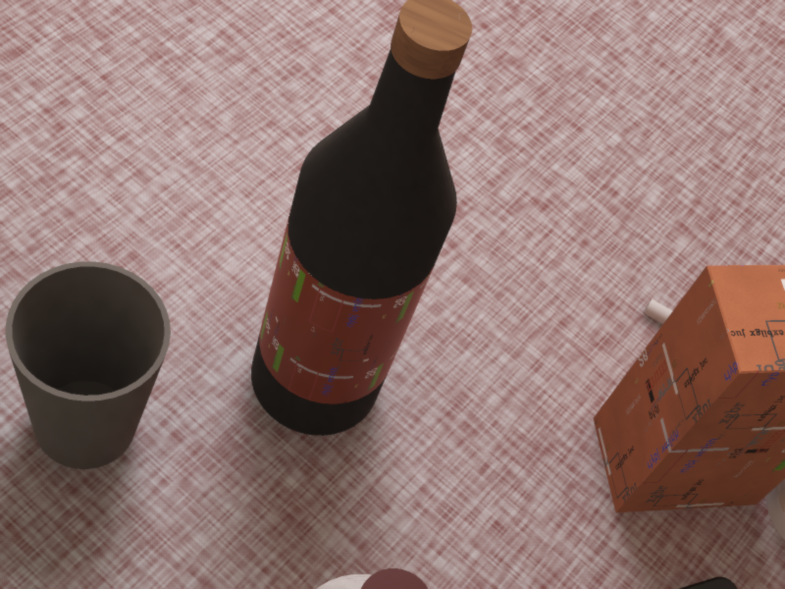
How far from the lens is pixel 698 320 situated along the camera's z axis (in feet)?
2.224

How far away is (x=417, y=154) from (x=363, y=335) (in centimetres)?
12.2

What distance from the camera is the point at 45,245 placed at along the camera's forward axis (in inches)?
31.28

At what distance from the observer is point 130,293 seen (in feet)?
2.242

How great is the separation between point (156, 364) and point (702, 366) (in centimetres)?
27.1

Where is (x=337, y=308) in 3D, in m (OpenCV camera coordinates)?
(-0.027, 0.007, 0.652)

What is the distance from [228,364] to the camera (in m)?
0.778

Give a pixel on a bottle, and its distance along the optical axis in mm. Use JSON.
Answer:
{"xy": [363, 236], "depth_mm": 606}

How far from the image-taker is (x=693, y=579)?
768 mm

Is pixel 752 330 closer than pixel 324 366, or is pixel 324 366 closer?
pixel 752 330

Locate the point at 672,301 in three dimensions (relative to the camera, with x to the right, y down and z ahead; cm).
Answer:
(18.2, 0.5, 87.0)

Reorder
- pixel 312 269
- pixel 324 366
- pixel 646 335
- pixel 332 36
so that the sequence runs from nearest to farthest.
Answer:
pixel 312 269
pixel 324 366
pixel 646 335
pixel 332 36

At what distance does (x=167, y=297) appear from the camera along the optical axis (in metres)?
0.793

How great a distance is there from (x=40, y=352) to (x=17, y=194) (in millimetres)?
145

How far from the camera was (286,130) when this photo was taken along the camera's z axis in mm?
878

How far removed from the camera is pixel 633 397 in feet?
2.474

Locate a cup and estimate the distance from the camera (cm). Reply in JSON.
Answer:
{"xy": [86, 354], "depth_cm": 73.1}

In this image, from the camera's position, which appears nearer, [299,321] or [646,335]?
[299,321]

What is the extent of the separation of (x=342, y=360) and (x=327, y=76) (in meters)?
0.284
